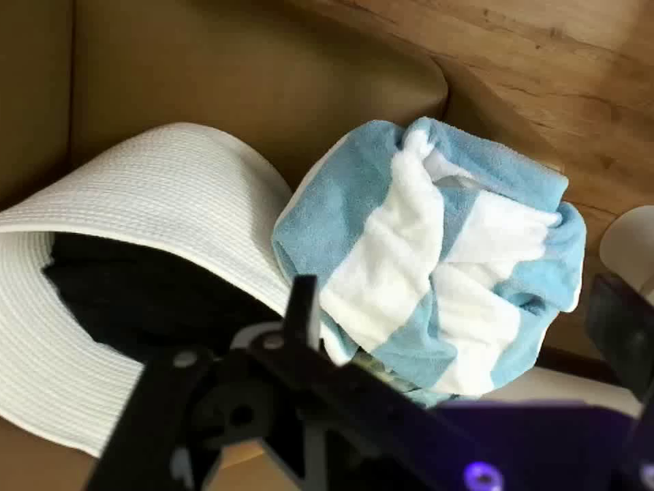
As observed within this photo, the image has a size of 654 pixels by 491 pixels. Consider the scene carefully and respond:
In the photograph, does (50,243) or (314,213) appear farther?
(50,243)

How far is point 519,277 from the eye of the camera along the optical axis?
57.0 centimetres

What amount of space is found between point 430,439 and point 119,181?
0.566 metres

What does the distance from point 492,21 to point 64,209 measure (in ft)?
3.340

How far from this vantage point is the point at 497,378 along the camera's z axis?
69.1 cm

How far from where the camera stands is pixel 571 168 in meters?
1.313

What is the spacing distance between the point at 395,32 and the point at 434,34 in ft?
0.301

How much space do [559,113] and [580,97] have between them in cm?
6.0

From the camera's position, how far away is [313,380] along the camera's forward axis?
9.6 cm

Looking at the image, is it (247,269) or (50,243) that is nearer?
(247,269)

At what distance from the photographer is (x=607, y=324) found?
0.471ft

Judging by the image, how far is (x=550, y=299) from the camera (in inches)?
23.00

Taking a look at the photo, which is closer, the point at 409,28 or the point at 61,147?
the point at 61,147

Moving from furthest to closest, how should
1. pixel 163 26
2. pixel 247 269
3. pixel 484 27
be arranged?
1. pixel 484 27
2. pixel 163 26
3. pixel 247 269

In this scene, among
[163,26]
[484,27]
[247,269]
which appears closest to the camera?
[247,269]

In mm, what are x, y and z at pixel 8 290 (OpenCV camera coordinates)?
(-413, 59, 684)

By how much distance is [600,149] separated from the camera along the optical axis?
128.5cm

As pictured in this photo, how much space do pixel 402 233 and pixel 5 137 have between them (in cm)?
49.1

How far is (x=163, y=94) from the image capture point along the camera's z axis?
75.8cm

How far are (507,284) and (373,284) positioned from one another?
16.3cm

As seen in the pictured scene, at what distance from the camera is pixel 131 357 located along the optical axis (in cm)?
79.3

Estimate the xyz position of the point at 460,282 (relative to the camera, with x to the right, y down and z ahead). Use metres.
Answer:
(0.157, 0.044, 0.576)

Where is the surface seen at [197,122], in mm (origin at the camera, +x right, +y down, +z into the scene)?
(-193, -186, 771)
